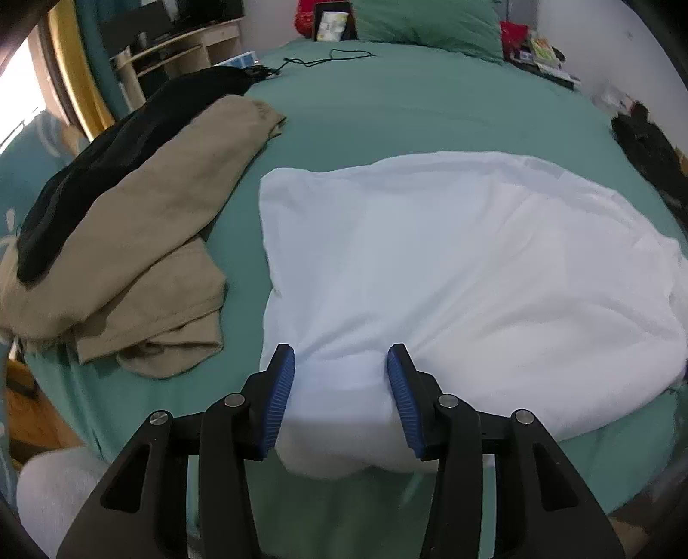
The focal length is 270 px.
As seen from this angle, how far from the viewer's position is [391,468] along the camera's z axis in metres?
0.097

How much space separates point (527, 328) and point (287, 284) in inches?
5.37

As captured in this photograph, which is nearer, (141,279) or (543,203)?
(141,279)

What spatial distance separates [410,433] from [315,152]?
240 mm

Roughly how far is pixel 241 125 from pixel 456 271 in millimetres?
226

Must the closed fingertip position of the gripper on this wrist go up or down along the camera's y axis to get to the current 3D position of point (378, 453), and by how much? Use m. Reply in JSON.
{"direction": "down", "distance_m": 0.040}

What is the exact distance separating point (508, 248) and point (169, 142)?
262 millimetres

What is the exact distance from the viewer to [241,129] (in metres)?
0.208

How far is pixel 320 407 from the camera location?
0.354ft

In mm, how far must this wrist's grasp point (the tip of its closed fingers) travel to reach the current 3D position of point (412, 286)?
51

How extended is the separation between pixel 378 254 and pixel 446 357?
0.225 feet

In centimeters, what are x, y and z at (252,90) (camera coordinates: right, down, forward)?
(-17.2, -37.4, 39.5)

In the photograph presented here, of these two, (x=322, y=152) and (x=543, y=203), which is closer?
(x=543, y=203)

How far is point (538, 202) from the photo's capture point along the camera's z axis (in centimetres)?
16.2

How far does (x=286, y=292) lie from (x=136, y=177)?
14.0 centimetres

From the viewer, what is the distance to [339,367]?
0.389 ft

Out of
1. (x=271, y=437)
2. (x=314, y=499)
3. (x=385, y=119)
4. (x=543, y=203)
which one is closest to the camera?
(x=271, y=437)

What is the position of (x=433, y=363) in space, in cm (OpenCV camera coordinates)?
(4.3, 3.8, 11.6)

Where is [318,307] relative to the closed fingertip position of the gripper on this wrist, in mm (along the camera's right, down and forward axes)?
(-11, -22, 5)

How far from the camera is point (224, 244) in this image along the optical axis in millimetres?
176

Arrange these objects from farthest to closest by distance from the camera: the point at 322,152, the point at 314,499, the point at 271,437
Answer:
1. the point at 322,152
2. the point at 314,499
3. the point at 271,437

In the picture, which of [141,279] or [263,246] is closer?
[141,279]

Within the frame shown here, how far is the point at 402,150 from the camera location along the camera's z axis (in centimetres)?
22.8

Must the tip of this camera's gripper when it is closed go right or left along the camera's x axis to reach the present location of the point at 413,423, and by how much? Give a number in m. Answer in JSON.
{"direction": "right", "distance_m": 0.023}

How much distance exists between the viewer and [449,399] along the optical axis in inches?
2.95

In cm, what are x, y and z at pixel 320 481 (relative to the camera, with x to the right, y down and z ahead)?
(-1.0, 9.2, 9.7)

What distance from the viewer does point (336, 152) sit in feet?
0.751
